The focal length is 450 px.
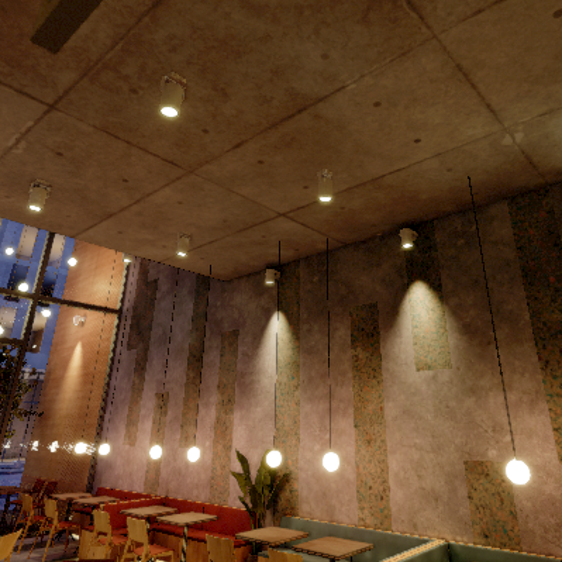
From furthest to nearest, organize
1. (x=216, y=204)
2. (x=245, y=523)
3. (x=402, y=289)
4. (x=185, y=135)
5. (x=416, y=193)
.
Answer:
(x=245, y=523) > (x=402, y=289) > (x=216, y=204) > (x=416, y=193) > (x=185, y=135)

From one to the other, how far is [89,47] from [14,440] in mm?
42349

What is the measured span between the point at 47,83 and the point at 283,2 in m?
2.19

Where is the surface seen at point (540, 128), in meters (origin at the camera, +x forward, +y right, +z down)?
(4.08, 2.53, -1.49)

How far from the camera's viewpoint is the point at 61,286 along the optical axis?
114ft

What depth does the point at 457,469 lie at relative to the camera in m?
5.32

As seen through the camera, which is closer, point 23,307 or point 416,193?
point 416,193

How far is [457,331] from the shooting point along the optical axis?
5.61m

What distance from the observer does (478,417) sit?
17.2ft

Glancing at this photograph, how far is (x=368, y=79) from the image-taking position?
3.54 meters

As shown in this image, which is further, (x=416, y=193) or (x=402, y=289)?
(x=402, y=289)

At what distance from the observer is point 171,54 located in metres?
3.38

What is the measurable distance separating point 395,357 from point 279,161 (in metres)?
3.11

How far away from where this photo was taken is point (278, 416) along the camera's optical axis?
7407mm

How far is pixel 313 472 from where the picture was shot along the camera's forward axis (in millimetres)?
6714

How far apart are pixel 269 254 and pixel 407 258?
7.77 feet

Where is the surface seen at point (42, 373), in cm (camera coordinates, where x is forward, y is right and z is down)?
(3500, -1707, 645)

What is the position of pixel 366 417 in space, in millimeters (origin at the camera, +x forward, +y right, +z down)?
(6283, 1184, 1803)

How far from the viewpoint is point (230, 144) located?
178 inches

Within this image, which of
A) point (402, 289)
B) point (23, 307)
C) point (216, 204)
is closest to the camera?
point (216, 204)

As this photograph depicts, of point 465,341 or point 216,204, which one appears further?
point 216,204

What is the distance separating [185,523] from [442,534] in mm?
3402

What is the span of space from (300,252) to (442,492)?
3.90 m
